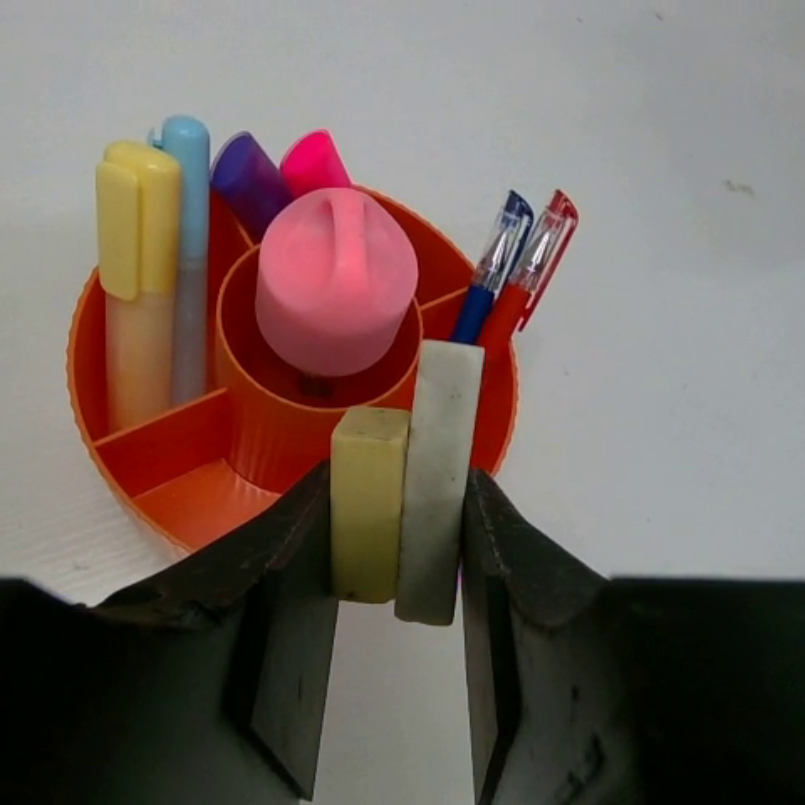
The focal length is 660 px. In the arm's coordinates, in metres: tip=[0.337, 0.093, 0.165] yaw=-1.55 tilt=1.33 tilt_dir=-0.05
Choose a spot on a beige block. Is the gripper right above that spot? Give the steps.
Beige block: at (369, 503)
Where the gripper would land: (400, 482)
Gap right in the image ≈ -0.010 m
Gap up in the image ≈ -0.012 m
Image right, in the arm's axes = (cos(yaw), sin(yaw)) = (cos(-1.55), sin(-1.55)) = (0.021, -1.000)
Image up, in the arm's axes = (-sin(yaw), cos(yaw)) = (1.000, 0.021)
Move = gap right · image right + gap up · image up = -0.010 · (0.021, -1.000) + (-0.012) · (1.000, 0.021) = (-0.012, 0.010) m
Target = tip + move = (0.337, 0.093) + (-0.012, 0.010) = (0.325, 0.103) m
Distance to move = √((-0.012)² + 0.010²) = 0.016 m
Lined up (within 0.02 m)? 0.016 < 0.02, so yes
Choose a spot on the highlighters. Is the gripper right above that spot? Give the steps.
Highlighters: at (334, 277)
Where the gripper would land: (400, 482)
Gap right in the image ≈ -0.019 m
Gap up in the image ≈ 0.048 m
Image right, in the arm's axes = (cos(yaw), sin(yaw)) = (cos(-1.55), sin(-1.55)) = (0.021, -1.000)
Image up, in the arm's axes = (-sin(yaw), cos(yaw)) = (1.000, 0.021)
Move = gap right · image right + gap up · image up = -0.019 · (0.021, -1.000) + 0.048 · (1.000, 0.021) = (0.048, 0.020) m
Target = tip + move = (0.337, 0.093) + (0.048, 0.020) = (0.385, 0.113) m
Distance to move = √(0.048² + 0.020²) = 0.052 m
Lined up (within 0.02 m)? 0.052 ≥ 0.02, so no
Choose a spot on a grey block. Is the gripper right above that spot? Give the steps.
Grey block: at (441, 478)
Where the gripper would land: (400, 482)
Gap right in the image ≈ 0.003 m
Gap up in the image ≈ -0.007 m
Image right, in the arm's axes = (cos(yaw), sin(yaw)) = (cos(-1.55), sin(-1.55)) = (0.021, -1.000)
Image up, in the arm's axes = (-sin(yaw), cos(yaw)) = (1.000, 0.021)
Move = gap right · image right + gap up · image up = 0.003 · (0.021, -1.000) + (-0.007) · (1.000, 0.021) = (-0.007, -0.003) m
Target = tip + move = (0.337, 0.093) + (-0.007, -0.003) = (0.330, 0.090) m
Distance to move = √((-0.007)² + (-0.003)²) = 0.008 m
Lined up (within 0.02 m)? 0.008 < 0.02, so yes
